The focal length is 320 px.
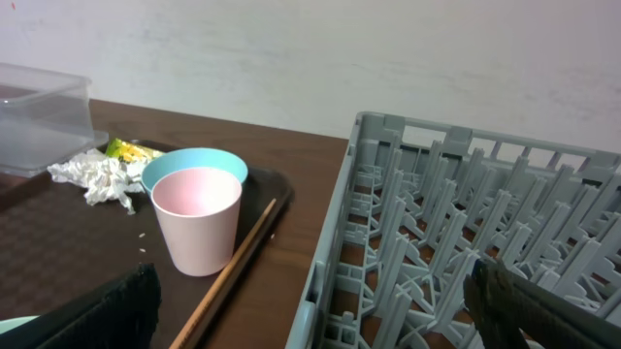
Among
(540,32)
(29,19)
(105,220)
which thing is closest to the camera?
(105,220)

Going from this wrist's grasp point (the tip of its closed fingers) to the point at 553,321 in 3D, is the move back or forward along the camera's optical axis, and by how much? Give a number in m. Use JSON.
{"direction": "back", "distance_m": 0.034}

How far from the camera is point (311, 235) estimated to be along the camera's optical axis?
361 mm

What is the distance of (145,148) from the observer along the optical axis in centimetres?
45.9

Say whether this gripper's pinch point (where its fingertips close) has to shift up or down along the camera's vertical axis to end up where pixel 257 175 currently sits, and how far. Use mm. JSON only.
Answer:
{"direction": "up", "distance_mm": 31}

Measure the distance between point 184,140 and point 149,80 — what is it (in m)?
0.19

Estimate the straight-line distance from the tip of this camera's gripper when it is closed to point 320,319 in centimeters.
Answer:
13.8

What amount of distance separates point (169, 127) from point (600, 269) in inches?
25.83

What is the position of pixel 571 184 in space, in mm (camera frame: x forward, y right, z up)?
(388, 327, -14)

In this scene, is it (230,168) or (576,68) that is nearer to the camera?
(230,168)

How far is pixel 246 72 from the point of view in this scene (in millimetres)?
594

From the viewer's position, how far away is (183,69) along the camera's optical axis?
0.61 meters

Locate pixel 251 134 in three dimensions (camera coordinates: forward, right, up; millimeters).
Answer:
(596, -106, 73)

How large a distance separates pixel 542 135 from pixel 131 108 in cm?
79.7

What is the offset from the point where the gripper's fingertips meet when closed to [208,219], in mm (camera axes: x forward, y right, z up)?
(148, -77, -1)

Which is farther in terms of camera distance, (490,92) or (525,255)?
(490,92)

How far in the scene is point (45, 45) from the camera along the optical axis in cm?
64.1

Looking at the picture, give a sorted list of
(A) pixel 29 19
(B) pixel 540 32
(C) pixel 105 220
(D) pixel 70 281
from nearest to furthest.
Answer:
(D) pixel 70 281 < (C) pixel 105 220 < (B) pixel 540 32 < (A) pixel 29 19

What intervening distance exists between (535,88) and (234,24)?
0.53m

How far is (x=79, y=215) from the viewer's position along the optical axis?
13.77 inches

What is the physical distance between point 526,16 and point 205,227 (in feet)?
1.82

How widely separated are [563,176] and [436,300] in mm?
244

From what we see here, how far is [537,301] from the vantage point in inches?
2.63

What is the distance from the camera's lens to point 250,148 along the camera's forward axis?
0.54 m

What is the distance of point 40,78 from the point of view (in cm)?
45.3

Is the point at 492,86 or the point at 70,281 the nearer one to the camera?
the point at 70,281

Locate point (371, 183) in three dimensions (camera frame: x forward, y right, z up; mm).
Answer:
(462, 93, -16)
